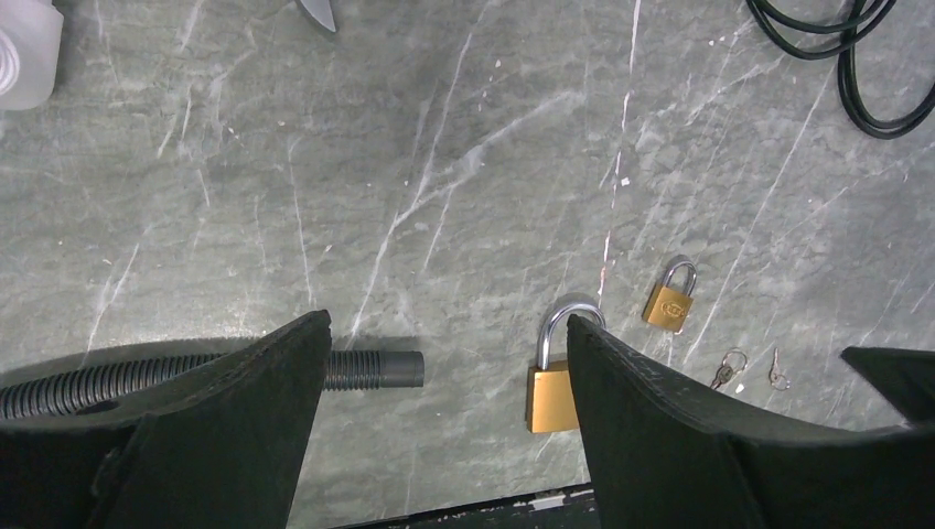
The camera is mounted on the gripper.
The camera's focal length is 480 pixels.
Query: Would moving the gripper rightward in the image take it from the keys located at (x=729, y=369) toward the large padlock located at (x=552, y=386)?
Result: no
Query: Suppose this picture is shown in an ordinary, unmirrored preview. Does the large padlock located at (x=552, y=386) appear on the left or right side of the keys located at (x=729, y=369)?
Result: left
